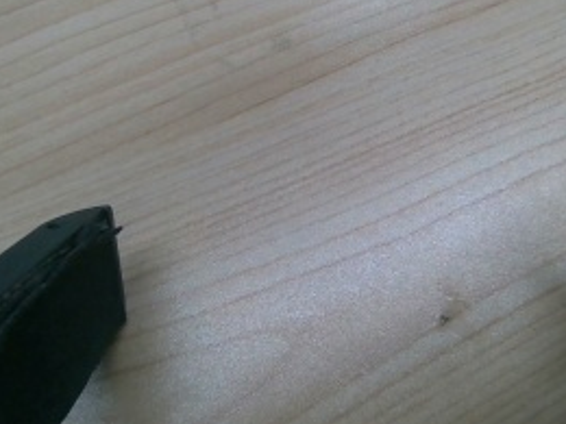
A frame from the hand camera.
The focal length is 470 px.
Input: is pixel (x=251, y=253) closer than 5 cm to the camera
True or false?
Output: false
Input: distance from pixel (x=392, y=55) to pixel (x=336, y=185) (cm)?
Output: roughly 4 cm
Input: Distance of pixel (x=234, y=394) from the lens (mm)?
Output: roughly 92 mm
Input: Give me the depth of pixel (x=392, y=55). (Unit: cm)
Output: roughly 12 cm
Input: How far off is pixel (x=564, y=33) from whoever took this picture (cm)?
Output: roughly 12 cm
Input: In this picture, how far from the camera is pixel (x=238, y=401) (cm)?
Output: roughly 9 cm
